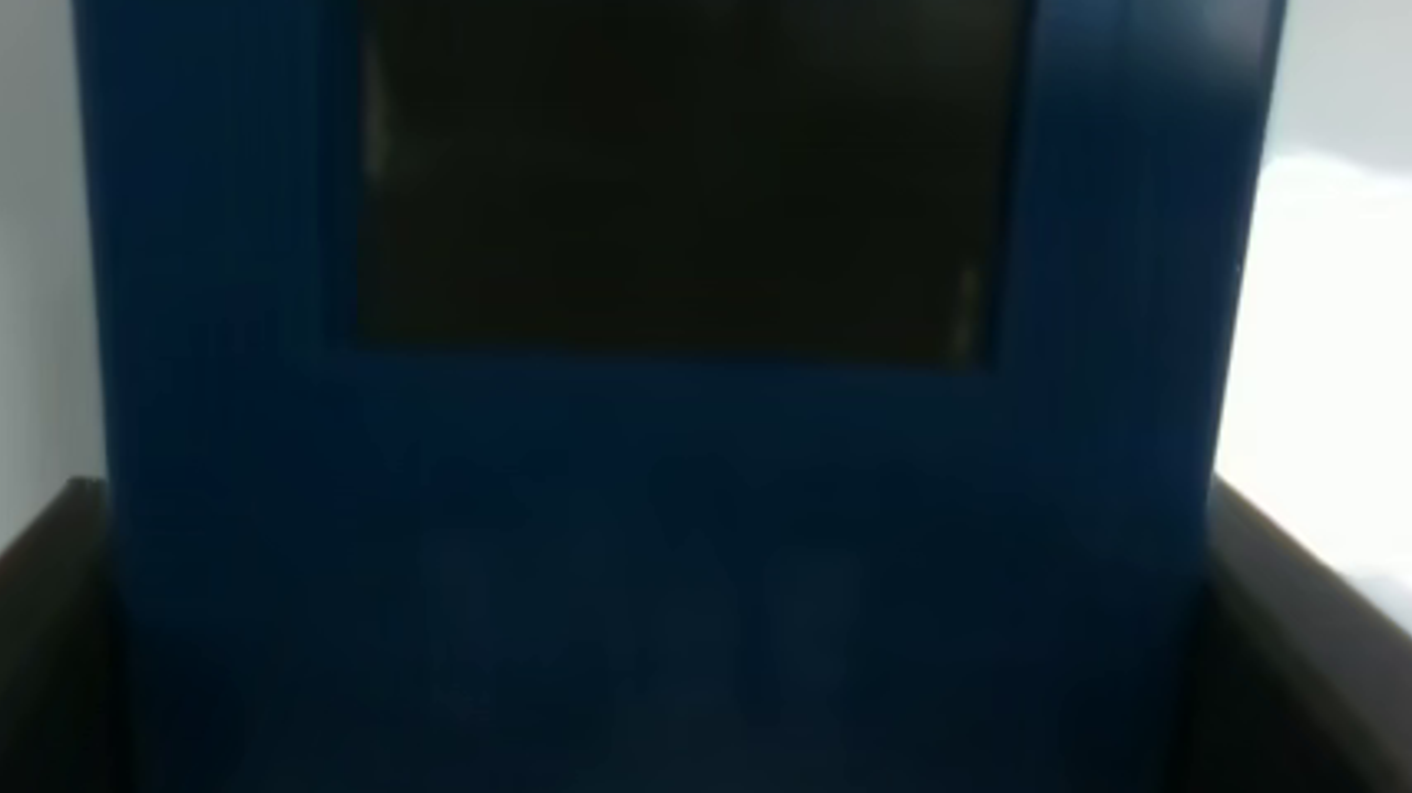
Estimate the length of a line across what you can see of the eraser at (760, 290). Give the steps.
True span ≈ 5.8 cm
Edges: (97, 290), (1238, 290)
Apparent span = 1238 - 97 = 1141 px
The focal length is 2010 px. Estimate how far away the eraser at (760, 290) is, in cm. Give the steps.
Distance from the camera = focal length · true span / apparent span = 2010 · 5.8 / 1141 = 10.2 cm
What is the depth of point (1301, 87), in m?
0.151
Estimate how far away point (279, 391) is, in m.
0.105
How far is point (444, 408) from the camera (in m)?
0.105
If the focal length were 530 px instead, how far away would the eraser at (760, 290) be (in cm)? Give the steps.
Distance from the camera = focal length · true span / apparent span = 530 · 5.8 / 1141 = 2.7 cm
